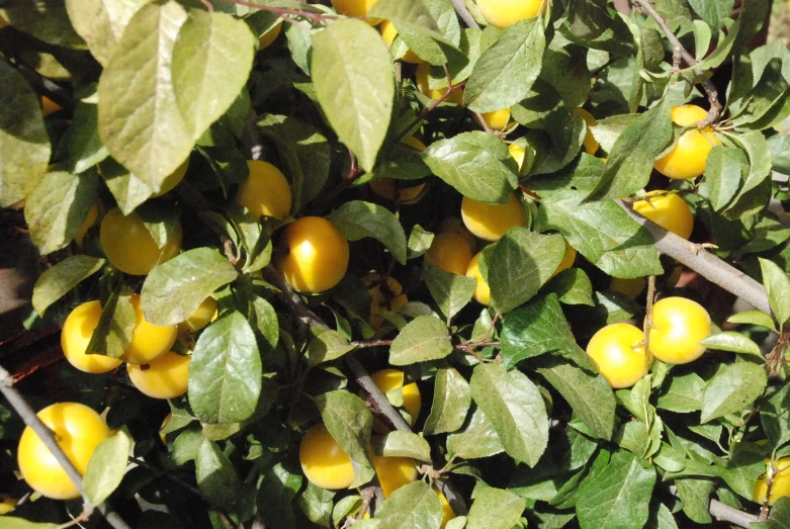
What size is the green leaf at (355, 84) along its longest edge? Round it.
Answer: 0.04 m
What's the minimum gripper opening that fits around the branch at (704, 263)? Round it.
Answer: 0.01 m
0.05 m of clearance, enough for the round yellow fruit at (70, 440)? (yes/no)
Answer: Yes
